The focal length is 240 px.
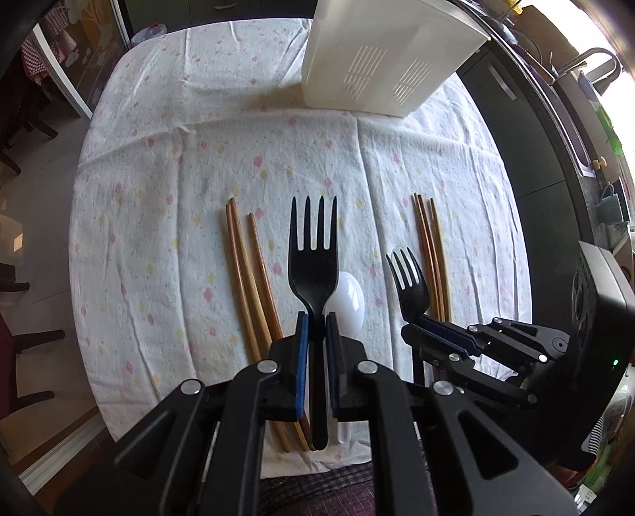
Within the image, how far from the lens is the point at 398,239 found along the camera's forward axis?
227mm

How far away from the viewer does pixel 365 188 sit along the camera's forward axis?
22.6 cm

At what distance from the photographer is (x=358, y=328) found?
20.9 cm

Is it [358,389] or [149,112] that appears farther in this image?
[149,112]

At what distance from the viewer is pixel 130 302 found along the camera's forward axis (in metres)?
0.167

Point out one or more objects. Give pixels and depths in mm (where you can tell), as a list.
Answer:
- white flowered cloth (159,199): 183 mm
- sink tap (601,51)
- black plastic fork (314,254): 125 mm

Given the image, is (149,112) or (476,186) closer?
(149,112)

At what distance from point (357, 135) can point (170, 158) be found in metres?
0.190

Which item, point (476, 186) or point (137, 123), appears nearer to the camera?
point (137, 123)

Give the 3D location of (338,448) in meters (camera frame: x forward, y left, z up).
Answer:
(0.189, -0.023, -0.186)

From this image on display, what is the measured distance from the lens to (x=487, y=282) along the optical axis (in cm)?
25.1

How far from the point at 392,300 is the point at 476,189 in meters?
0.201

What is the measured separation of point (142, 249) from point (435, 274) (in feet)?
0.926

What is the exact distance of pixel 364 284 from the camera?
0.215 meters

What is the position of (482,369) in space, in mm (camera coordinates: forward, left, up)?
(236, -215, -140)

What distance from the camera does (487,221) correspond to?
10.35 inches

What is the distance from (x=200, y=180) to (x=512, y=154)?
28.17 inches

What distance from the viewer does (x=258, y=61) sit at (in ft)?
0.728
